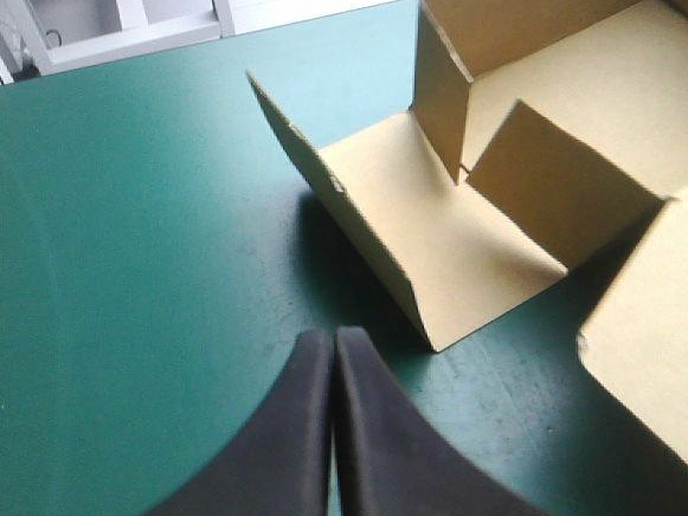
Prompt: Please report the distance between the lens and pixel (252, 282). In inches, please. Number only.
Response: 15.1

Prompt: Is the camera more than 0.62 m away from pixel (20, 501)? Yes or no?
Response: No

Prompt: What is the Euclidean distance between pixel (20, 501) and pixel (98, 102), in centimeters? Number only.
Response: 35.3

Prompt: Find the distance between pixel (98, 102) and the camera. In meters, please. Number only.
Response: 0.526

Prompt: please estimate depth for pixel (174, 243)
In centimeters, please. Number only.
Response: 40.9

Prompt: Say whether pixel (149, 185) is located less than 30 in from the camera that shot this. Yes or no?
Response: Yes

